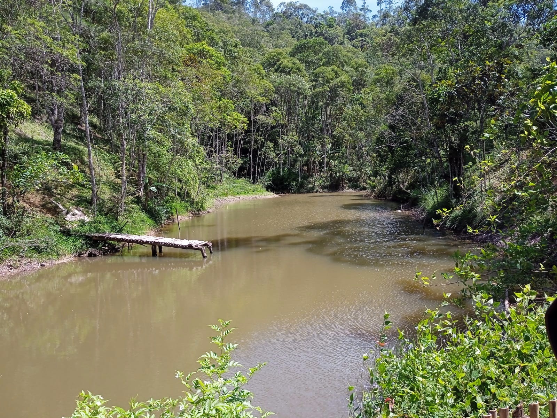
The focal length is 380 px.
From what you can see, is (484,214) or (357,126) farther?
(357,126)

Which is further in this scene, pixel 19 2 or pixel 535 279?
pixel 19 2

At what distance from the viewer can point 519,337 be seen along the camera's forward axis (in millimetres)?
3055

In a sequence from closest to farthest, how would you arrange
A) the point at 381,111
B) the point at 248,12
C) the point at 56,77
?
the point at 56,77, the point at 381,111, the point at 248,12

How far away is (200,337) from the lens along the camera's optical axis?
20.2 ft

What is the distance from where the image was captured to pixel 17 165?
9.33 metres

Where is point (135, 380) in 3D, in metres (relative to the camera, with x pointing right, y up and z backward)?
(-1.85, -2.21, -4.94)

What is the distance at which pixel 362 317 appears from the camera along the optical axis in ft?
22.3

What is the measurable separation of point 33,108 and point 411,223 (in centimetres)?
1784

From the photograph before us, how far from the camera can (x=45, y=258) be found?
9.95m

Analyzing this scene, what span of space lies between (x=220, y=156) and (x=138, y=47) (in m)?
14.1

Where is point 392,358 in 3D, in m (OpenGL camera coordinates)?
(0.98, -1.29, -3.29)

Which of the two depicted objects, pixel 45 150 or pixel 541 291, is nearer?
pixel 541 291

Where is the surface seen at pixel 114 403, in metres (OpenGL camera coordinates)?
(-1.91, -2.26, -4.44)

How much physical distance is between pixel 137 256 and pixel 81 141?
1012 cm

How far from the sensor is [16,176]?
9.31m

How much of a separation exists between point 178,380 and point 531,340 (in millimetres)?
3953

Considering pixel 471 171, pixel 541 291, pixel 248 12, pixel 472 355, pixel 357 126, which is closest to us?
pixel 472 355

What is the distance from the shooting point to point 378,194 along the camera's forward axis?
88.6ft

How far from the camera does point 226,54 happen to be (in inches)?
1180

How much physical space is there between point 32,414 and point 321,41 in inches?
1515

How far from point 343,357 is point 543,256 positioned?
282cm

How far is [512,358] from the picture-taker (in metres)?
2.85
